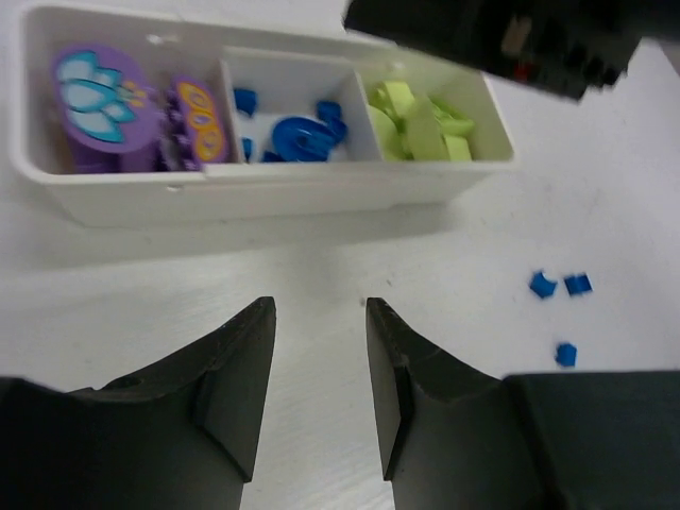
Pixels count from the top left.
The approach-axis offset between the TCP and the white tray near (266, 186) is 8.1 cm.
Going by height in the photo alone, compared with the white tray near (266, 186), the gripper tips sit lower.
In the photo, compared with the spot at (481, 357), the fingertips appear higher.
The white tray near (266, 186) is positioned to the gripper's left.
